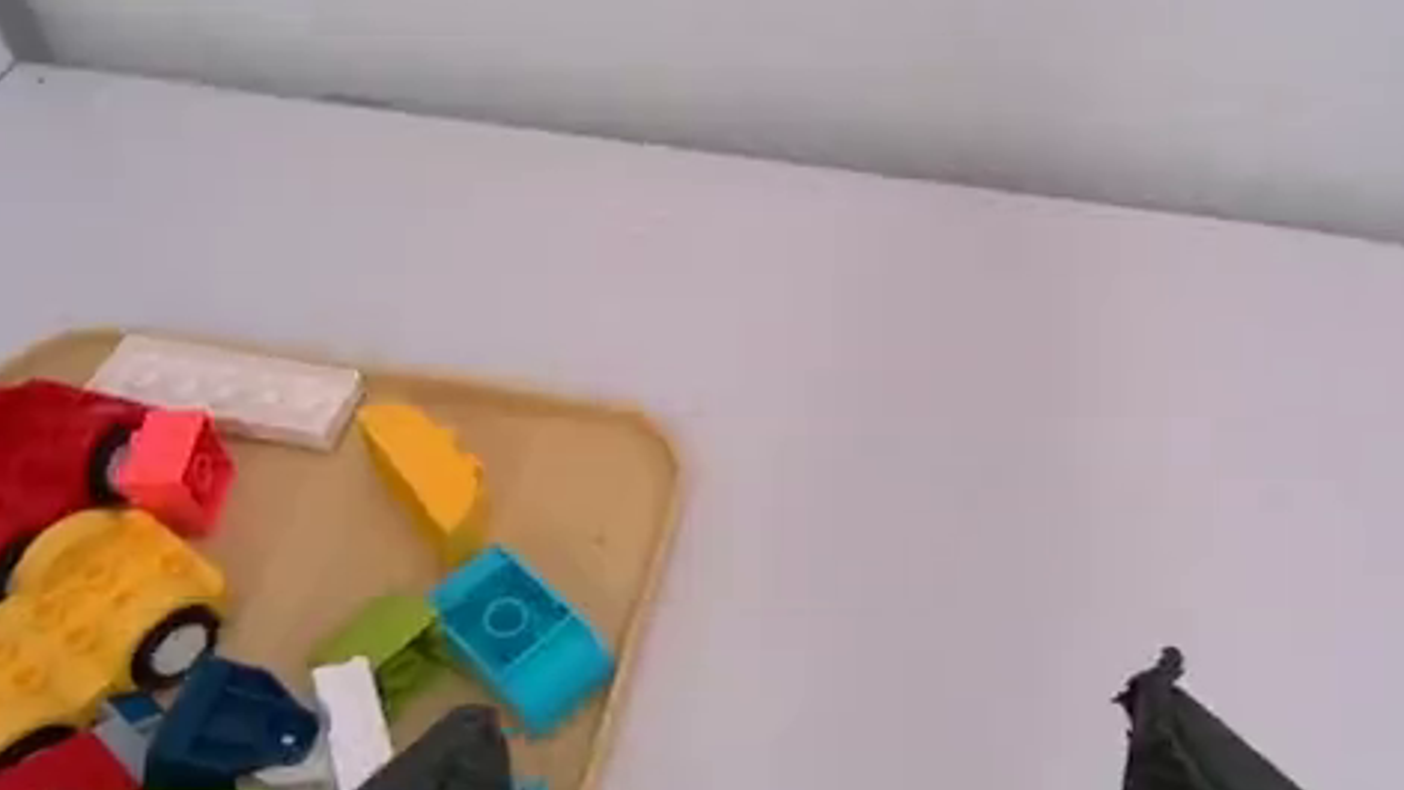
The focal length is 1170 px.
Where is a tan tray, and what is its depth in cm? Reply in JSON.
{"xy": [314, 538], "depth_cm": 40.1}
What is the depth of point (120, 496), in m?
0.40
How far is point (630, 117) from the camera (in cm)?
59.3
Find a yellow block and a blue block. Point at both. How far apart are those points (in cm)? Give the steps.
Yellow block: at (424, 469), depth ≈ 38.6 cm
Blue block: at (505, 621), depth ≈ 36.5 cm
Gap across the image ≈ 5.6 cm
Depth gap = 38.6 - 36.5 = 2.1 cm
Straight-line distance = √(gap across the image² + depth gap²) = √(5.6² + 2.1²) = 6.0 cm
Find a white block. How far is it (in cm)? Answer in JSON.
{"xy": [272, 397], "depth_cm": 43.0}
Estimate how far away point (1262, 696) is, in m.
0.38
